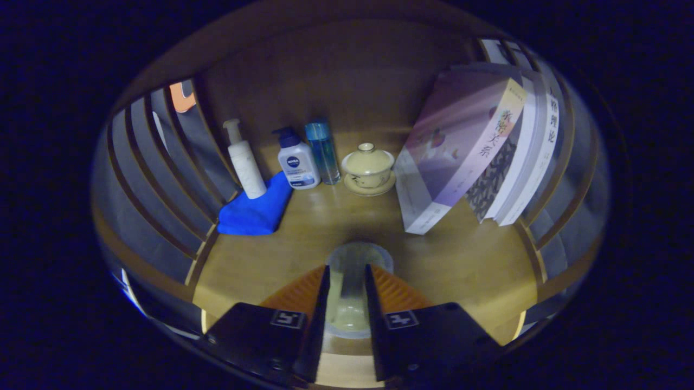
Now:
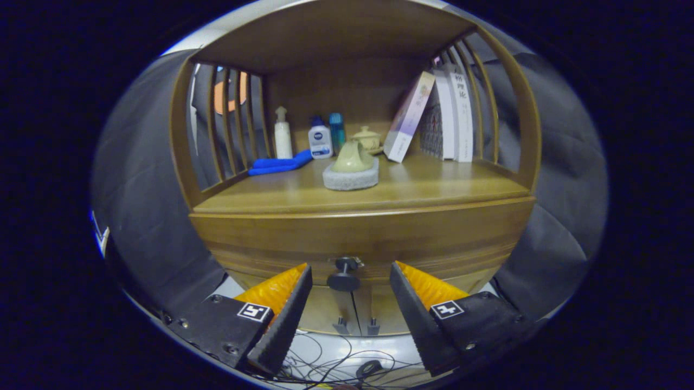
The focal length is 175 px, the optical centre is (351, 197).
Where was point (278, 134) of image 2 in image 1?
[237, 163]
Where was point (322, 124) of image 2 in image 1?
[296, 142]
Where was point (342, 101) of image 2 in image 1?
[325, 96]
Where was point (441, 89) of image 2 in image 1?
[525, 116]
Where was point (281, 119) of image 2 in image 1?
[234, 137]
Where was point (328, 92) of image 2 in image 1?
[298, 80]
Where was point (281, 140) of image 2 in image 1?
[244, 171]
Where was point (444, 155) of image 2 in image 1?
[485, 215]
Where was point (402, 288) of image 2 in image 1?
on the gripper
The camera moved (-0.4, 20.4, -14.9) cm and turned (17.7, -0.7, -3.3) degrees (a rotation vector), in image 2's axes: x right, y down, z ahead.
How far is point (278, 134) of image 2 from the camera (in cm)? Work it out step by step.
In image 1: (237, 163)
Lens distortion: too large to triangulate
Depth ≈ 43.2 cm
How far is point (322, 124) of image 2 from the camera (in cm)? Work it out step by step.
In image 1: (296, 142)
Lens distortion: too large to triangulate
Depth ≈ 43.1 cm
